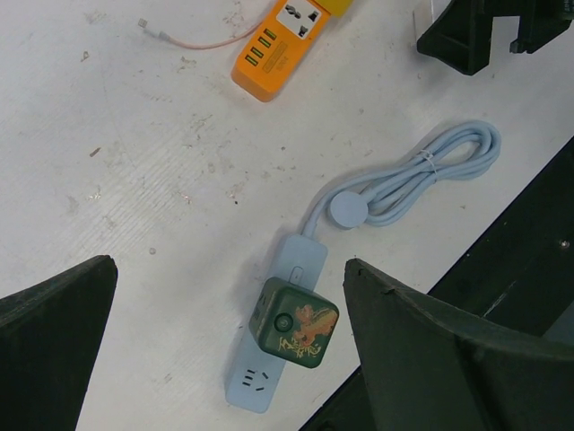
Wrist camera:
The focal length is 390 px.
Suppose the image is a map with north at the bottom. Is the orange power strip near 279,44 north of the pale blue power strip near 300,256?
no
If the dark green cube adapter is the target, is a rightward correction in the camera view the wrong move?
no
